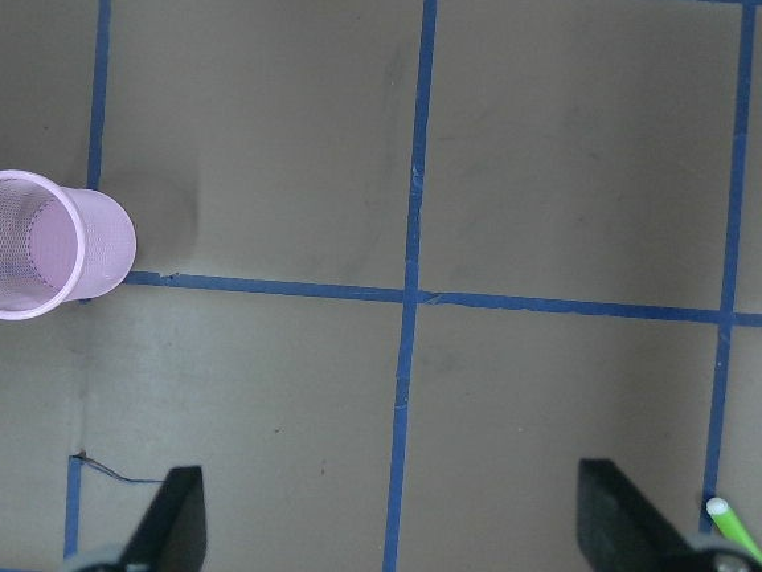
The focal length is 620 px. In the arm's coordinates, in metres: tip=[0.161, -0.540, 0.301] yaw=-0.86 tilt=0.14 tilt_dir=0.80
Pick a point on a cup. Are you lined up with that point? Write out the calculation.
Cup: pixel (29, 244)
Spot straight below the gripper: (365, 343)
Offset right in the picture ≈ -0.253 m
Offset up in the picture ≈ 0.082 m
Picture right, in the arm's axes = (cos(yaw), sin(yaw)) = (cos(-0.86), sin(-0.86)) = (0.652, -0.758)
Picture up, in the arm's axes = (-sin(yaw), cos(yaw)) = (0.758, 0.652)
Move = offset right × picture right + offset up × picture up = -0.253 × (0.652, -0.758) + 0.082 × (0.758, 0.652) = (-0.103, 0.245) m
Target = tip + move = (0.161, -0.540) + (-0.103, 0.245) = (0.058, -0.295) m
Distance to move = √((-0.103)² + 0.245²) = 0.266 m
Lined up (within 0.02 m)? 0.266 ≥ 0.02, so no
